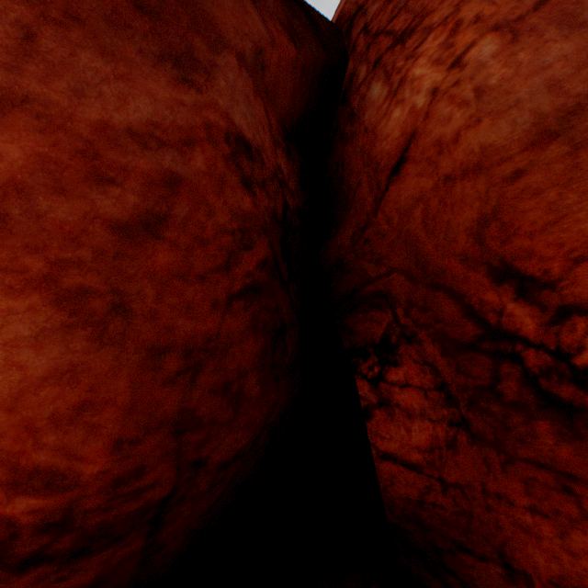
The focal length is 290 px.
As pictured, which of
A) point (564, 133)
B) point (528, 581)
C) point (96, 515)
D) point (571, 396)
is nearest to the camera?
point (96, 515)

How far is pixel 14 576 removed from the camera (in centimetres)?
204

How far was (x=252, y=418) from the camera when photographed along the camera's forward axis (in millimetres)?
3564

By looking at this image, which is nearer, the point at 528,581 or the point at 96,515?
the point at 96,515

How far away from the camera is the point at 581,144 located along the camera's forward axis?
2404 millimetres

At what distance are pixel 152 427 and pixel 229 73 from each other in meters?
2.97

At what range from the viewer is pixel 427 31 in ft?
11.1

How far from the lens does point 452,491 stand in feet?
12.0

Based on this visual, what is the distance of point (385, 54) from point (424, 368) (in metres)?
4.13

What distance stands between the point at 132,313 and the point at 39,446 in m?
0.99

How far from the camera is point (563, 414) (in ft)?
9.06

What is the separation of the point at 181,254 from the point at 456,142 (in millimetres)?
2899

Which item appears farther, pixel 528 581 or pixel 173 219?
pixel 528 581

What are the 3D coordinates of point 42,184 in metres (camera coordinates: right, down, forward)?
(-1.63, -0.71, 1.91)

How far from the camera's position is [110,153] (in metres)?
2.07

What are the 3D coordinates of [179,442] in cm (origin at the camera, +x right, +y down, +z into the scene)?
(-103, 133, 264)

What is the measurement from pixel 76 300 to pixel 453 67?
4.05 m

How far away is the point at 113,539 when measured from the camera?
240cm

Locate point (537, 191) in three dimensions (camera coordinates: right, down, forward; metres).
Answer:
(2.13, -0.89, 2.56)

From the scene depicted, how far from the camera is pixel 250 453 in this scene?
3975 millimetres

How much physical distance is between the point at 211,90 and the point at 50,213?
153 centimetres

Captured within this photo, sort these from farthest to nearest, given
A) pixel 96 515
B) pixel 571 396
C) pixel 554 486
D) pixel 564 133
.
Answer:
pixel 554 486, pixel 571 396, pixel 564 133, pixel 96 515

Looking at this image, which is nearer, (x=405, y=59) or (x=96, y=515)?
(x=96, y=515)
